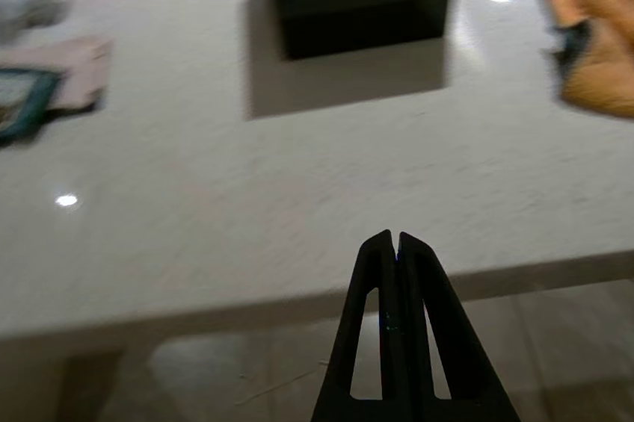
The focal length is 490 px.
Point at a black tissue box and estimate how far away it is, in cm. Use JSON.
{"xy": [327, 27], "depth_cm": 33.9}
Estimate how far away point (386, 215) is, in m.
0.284
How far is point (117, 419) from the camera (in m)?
1.063
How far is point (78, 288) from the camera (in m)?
0.270
